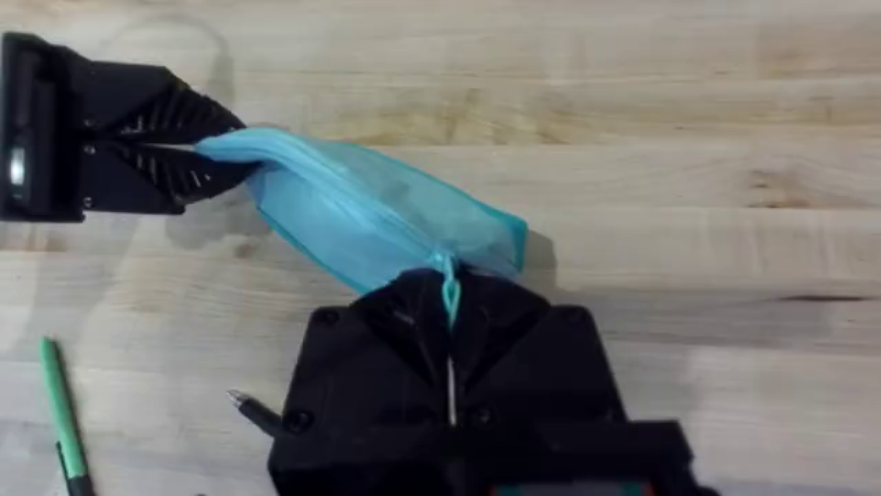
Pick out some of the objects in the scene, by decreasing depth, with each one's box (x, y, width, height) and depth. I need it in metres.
green pen: [40, 338, 54, 158]; 0.378 m
black pen: [227, 390, 59, 48]; 0.358 m

